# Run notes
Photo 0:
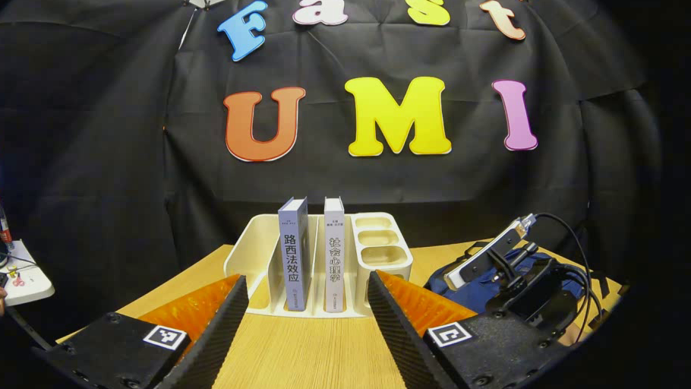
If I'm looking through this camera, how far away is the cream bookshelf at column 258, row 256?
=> 528 mm
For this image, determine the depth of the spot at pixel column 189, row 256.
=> 780 mm
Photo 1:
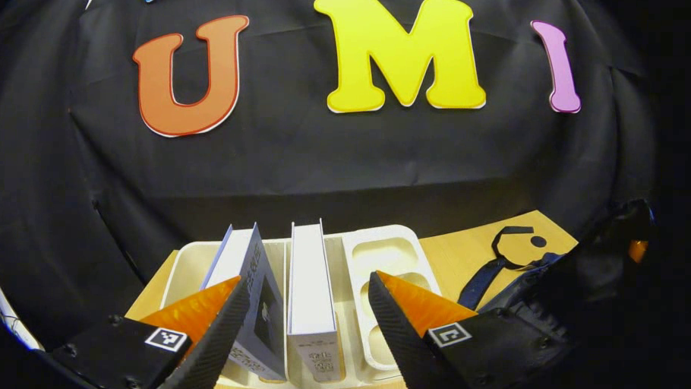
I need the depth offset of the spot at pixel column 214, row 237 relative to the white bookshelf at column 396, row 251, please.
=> 209 mm
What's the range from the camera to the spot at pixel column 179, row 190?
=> 443 mm
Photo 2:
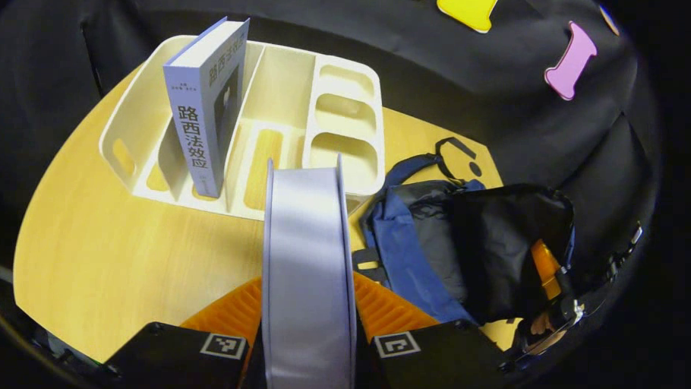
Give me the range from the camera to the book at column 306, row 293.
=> 106 mm
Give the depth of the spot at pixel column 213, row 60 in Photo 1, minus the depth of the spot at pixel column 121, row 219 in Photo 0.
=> -205 mm
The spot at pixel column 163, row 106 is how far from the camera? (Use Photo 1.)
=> 361 mm
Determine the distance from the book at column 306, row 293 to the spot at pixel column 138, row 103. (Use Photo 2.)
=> 329 mm
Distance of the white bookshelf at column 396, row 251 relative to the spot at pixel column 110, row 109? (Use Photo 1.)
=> 691 mm
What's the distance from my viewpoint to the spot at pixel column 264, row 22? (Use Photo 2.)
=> 350 mm
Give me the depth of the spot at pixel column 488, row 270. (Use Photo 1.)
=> 417 mm
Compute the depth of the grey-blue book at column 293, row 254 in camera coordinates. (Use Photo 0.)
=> 377 mm
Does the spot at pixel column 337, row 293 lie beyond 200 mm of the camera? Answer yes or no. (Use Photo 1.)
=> yes
